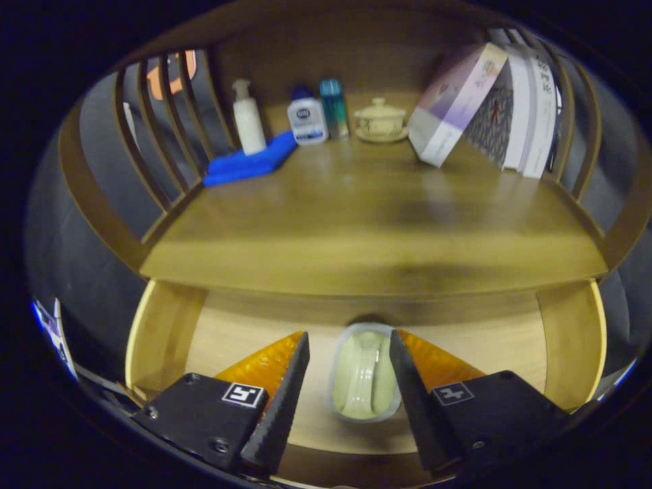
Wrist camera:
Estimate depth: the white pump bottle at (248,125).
Somewhere near 31.8 centimetres.
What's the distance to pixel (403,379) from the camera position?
Pixel (403,379) sits about 8.7 centimetres away.
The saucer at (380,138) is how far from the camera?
29.4 centimetres.
